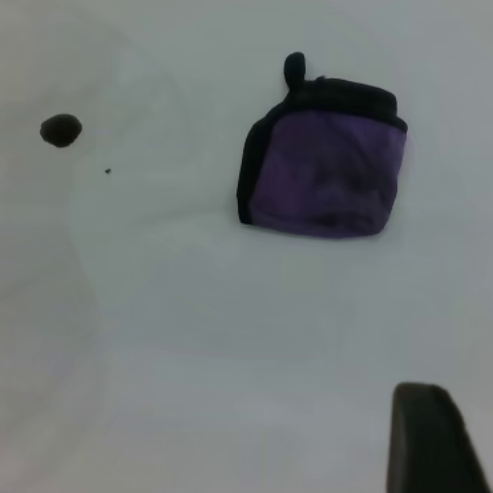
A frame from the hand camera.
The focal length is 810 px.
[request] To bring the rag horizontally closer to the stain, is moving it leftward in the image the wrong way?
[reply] no
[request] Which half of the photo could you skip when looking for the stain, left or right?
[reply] right
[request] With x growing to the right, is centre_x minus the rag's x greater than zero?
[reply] no
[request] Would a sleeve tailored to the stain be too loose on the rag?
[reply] no
